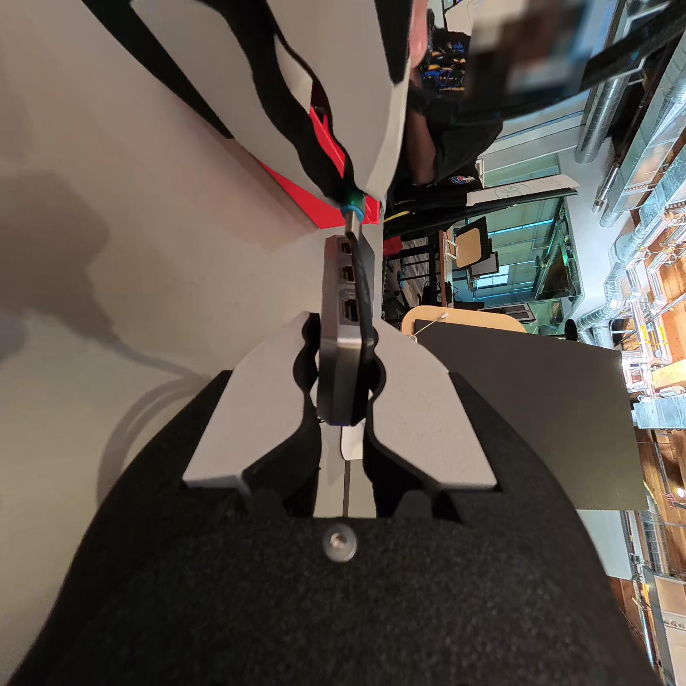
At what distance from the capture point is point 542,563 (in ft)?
0.165

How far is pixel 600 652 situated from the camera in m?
0.039

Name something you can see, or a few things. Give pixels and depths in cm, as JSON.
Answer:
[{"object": "worktop", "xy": [111, 185], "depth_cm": 21.2}, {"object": "switch", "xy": [343, 323], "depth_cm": 9.3}, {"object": "taped plug", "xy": [352, 206], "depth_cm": 12.8}]

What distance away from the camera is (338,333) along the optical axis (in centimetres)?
8.9

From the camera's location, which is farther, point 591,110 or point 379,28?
point 591,110

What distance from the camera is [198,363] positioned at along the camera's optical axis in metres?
0.268

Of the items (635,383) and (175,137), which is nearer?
(175,137)

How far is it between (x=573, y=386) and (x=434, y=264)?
2327mm

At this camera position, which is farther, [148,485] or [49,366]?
[49,366]

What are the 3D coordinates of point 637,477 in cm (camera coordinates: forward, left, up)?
(50.6, -51.7, -23.6)

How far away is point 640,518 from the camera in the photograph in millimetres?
4051

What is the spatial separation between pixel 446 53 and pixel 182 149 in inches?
52.62

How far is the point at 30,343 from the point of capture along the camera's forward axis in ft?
0.552

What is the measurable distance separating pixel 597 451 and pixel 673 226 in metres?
5.037

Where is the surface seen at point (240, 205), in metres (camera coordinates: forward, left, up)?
(0.330, 0.117, 0.158)

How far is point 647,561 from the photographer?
3894mm

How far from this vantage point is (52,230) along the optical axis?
0.181 m

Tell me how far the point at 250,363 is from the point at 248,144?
0.285 ft
